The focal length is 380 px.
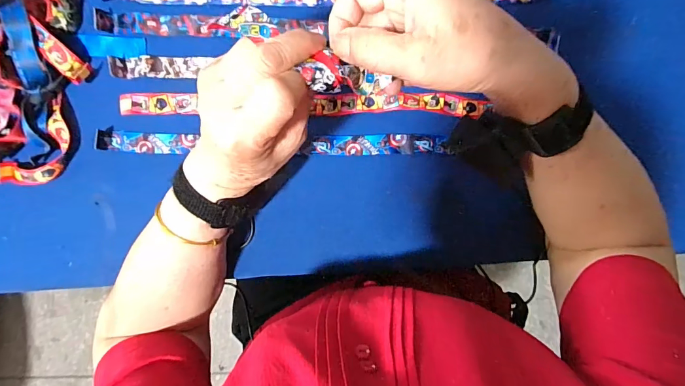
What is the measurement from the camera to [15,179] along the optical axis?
1.295ft

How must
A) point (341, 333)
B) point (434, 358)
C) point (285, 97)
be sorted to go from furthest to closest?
point (341, 333) > point (434, 358) > point (285, 97)

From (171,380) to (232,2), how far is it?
1.152 ft

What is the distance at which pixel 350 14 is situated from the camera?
0.251 m

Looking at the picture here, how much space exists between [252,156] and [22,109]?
284 millimetres

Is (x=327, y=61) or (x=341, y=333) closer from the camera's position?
(x=327, y=61)

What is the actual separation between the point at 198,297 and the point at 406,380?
0.213 m

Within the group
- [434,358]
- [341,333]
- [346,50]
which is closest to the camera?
[346,50]

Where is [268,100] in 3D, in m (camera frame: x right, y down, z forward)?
(-0.043, -0.053, 0.219)

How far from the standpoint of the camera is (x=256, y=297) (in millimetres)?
512

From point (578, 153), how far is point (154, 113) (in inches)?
15.36

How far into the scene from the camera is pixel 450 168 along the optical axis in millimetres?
396

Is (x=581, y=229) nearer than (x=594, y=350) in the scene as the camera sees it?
No

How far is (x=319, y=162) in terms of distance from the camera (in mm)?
398

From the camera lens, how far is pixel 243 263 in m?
0.409

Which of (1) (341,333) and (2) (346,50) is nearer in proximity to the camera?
(2) (346,50)

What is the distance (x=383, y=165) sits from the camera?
399mm

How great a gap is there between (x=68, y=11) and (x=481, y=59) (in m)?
0.384

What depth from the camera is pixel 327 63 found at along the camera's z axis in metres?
0.244

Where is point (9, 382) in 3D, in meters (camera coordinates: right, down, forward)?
(-1.067, 0.607, 1.226)

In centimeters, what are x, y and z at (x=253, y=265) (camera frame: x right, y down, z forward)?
(-9.7, 8.0, 41.3)

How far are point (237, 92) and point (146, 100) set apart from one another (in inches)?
8.37

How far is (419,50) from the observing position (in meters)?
0.218
